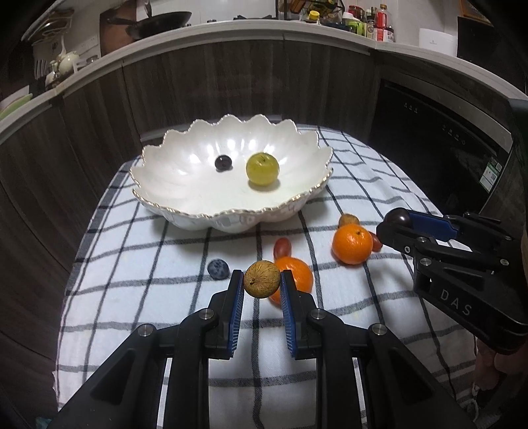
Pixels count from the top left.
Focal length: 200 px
Prompt: If the ratio of the length of the blueberry to the length of the green apple were reported as less than 1, would that be an error?
Response: no

Prompt: Treating the image as a 2D array with row 0 at the bottom, is the green apple in a lower-numbered row than the blueberry?
Response: no

